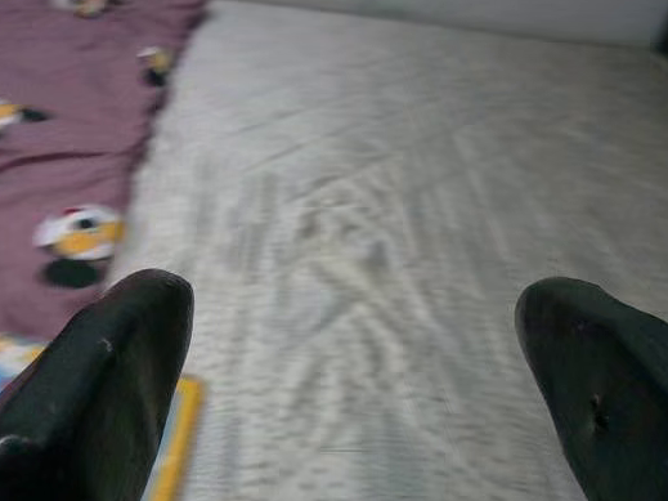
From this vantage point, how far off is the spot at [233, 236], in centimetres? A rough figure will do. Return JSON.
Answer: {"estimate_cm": 63}
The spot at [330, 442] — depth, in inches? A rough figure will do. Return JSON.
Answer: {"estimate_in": 17}
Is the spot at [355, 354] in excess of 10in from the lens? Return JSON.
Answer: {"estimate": true}
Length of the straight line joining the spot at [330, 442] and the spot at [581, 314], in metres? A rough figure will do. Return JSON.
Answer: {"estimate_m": 0.39}
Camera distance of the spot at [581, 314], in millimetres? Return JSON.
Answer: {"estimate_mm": 81}
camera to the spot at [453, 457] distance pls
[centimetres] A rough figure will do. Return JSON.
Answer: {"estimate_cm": 44}
